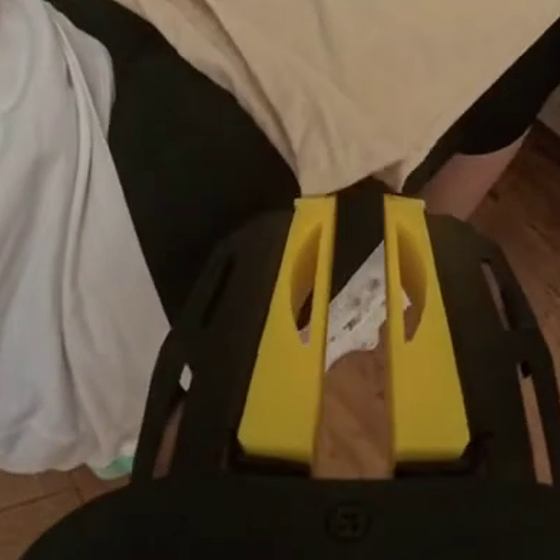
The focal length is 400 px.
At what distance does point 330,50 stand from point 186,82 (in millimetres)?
91

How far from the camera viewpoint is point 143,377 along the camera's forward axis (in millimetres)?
228

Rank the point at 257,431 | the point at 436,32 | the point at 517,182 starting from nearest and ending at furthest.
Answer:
1. the point at 257,431
2. the point at 436,32
3. the point at 517,182

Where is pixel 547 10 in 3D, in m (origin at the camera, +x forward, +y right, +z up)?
(0.175, 0.166, 0.165)

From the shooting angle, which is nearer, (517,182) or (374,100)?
(374,100)

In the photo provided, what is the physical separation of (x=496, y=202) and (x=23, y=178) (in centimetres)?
77.6

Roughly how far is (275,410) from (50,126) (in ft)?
0.657

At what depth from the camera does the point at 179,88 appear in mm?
226

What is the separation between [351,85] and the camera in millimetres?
196

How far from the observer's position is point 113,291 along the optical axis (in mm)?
211

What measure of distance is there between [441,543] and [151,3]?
1.012 feet

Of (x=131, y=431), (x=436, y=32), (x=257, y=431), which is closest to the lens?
(x=257, y=431)

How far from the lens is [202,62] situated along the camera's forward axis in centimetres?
21.7

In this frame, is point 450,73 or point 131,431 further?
point 131,431

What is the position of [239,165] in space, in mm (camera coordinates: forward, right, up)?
(216, -23, 62)

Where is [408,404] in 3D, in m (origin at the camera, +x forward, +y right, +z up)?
(0.067, 0.022, -0.022)

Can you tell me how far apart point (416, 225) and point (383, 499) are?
0.069 meters

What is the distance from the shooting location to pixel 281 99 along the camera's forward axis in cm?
19.8

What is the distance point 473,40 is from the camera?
0.610 ft

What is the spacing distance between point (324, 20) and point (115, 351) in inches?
8.75

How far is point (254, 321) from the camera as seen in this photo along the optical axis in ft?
0.274

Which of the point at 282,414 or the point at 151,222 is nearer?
the point at 282,414

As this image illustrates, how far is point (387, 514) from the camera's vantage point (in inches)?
1.96
